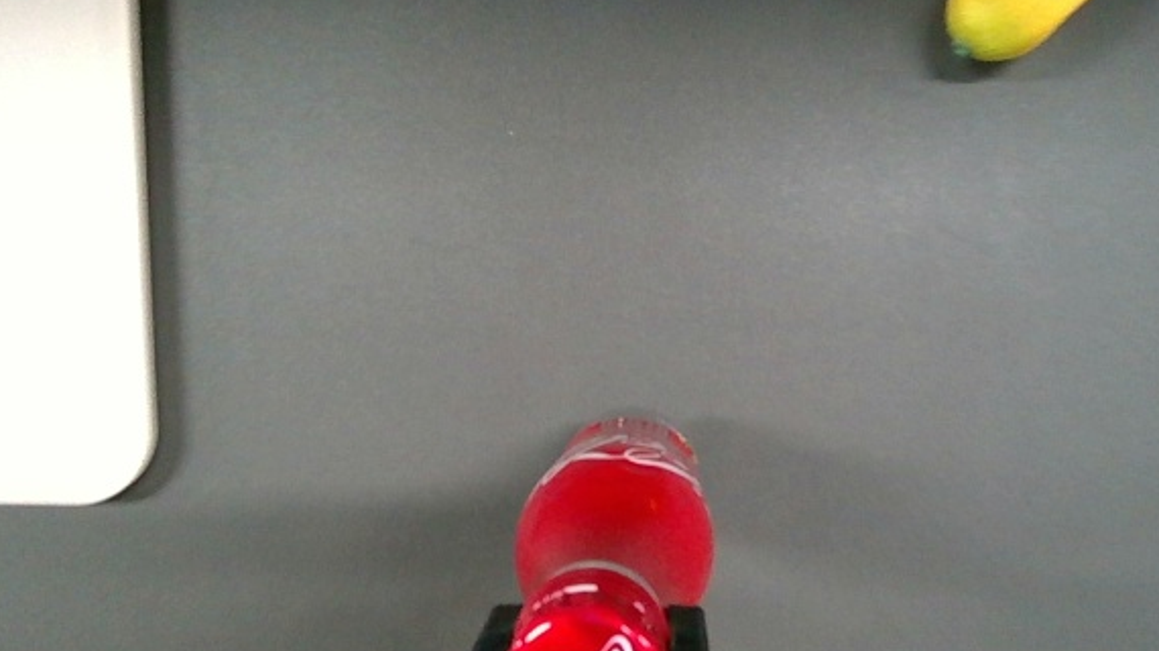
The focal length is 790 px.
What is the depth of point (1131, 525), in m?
0.35
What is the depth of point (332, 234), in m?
0.35
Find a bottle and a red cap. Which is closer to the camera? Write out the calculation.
Bottle: at (615, 523), depth ≈ 17.7 cm
Red cap: at (592, 635), depth ≈ 12.5 cm
Depths: 12.5 < 17.7
Answer: red cap
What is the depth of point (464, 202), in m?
0.35
